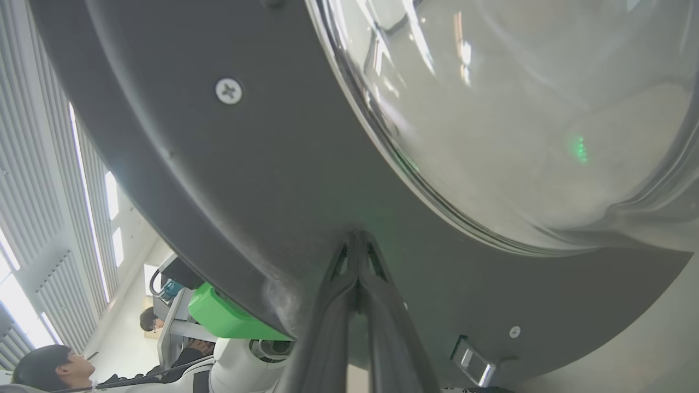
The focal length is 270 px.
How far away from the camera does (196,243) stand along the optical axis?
4.14 inches
